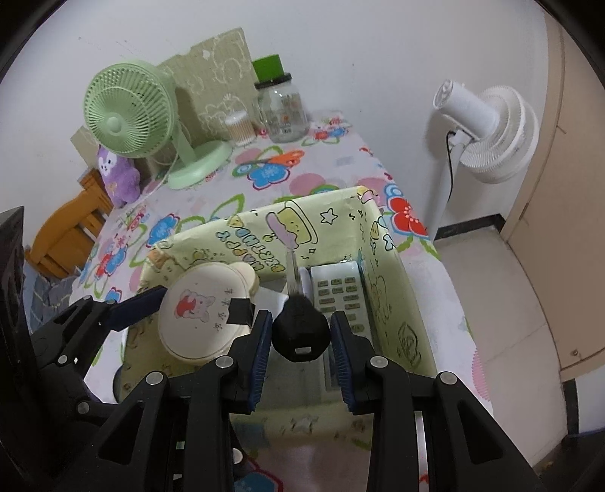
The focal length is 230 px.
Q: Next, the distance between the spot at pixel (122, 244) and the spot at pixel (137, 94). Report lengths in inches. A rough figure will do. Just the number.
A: 12
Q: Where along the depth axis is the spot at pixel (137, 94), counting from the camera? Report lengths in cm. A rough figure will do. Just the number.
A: 23
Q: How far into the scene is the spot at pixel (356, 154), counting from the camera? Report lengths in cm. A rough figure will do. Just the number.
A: 35
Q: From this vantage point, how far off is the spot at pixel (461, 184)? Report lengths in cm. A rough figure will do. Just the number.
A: 76
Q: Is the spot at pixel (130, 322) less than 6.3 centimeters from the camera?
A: no
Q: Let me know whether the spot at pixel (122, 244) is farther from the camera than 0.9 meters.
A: no
